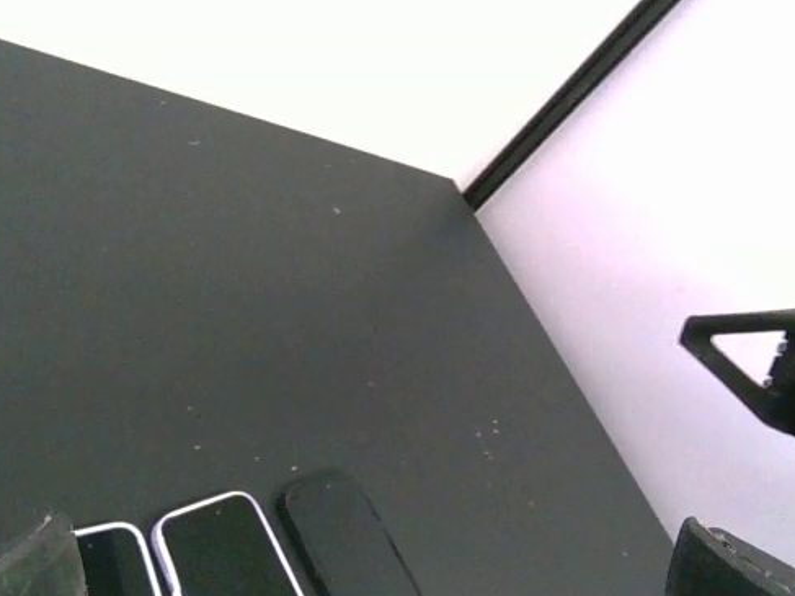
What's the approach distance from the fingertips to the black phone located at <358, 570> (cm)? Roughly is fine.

Still 28 cm.

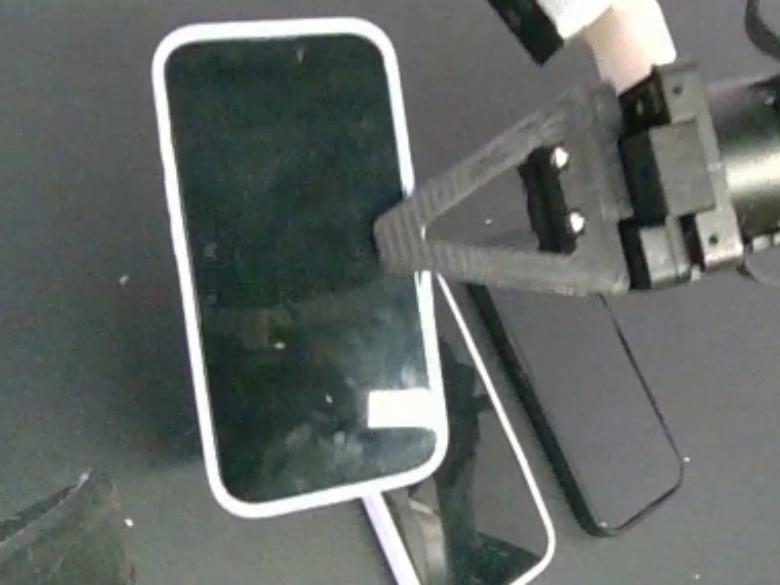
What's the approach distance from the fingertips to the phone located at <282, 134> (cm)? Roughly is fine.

Still 17 cm.

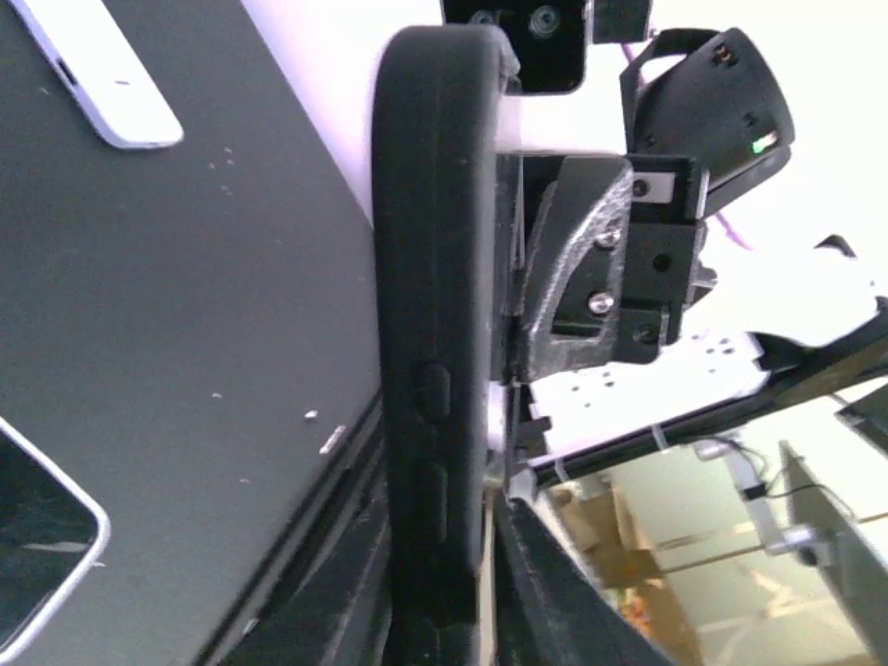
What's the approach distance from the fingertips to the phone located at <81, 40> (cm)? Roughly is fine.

Still 35 cm.

